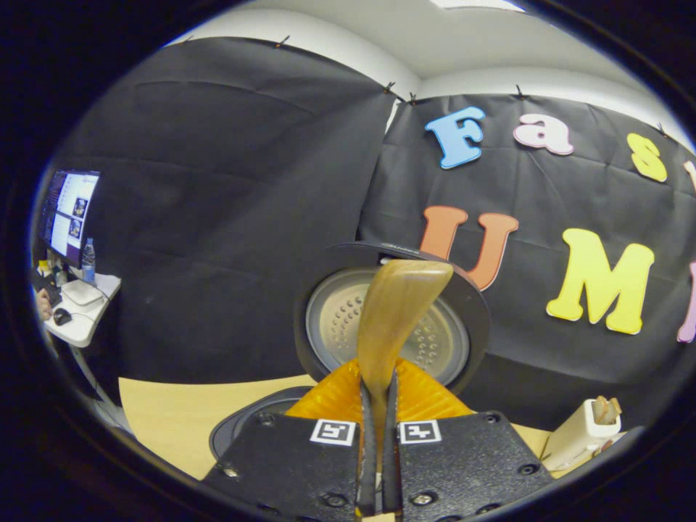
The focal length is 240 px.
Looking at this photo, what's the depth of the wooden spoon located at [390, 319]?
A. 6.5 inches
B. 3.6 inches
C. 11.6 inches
B.

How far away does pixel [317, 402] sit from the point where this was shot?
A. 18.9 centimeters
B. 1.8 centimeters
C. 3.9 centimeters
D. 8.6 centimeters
D.

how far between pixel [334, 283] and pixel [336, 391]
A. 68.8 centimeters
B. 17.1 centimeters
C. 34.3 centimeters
B.

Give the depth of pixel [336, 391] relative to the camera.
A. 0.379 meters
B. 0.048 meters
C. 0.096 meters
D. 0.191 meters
C.

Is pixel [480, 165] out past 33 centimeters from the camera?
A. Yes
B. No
A.

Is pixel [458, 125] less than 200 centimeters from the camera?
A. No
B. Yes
B.

